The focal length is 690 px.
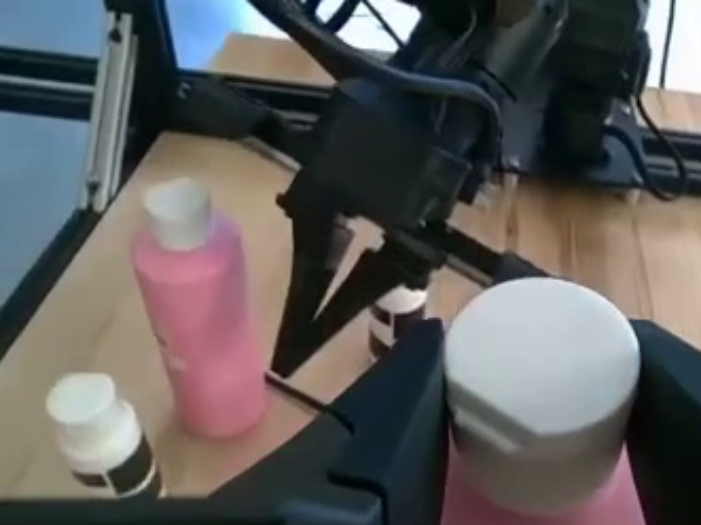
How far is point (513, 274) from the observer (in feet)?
0.915

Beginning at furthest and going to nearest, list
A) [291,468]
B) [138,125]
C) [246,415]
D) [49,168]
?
1. [49,168]
2. [138,125]
3. [246,415]
4. [291,468]

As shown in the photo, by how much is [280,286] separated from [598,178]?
0.274 meters

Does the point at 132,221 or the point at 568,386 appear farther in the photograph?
the point at 132,221

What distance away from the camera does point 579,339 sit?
9.2 cm

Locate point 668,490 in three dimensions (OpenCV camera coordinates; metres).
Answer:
(0.037, 0.027, 0.077)

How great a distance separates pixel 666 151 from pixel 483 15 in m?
0.412

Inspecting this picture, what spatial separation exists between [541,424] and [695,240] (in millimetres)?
516

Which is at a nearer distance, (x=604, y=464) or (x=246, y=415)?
(x=604, y=464)

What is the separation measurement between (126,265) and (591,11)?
0.381 metres

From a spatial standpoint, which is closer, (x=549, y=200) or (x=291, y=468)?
(x=291, y=468)

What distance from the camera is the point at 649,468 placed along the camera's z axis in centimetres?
8.3

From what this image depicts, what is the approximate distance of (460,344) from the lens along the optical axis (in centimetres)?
9.5

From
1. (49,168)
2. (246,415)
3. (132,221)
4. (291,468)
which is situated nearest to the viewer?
(291,468)

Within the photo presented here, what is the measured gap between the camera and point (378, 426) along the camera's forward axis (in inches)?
2.76

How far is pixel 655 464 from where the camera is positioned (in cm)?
8.0

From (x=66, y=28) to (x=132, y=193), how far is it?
2240 millimetres

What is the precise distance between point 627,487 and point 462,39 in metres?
0.206

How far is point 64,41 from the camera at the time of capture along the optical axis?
8.099 ft

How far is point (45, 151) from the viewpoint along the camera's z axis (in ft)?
6.571

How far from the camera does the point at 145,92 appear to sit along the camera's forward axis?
0.599 m

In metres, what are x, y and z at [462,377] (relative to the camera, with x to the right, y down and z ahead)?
(0.015, 0.015, 0.092)

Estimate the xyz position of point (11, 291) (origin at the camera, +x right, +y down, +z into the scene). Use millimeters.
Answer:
(-223, 18, 509)
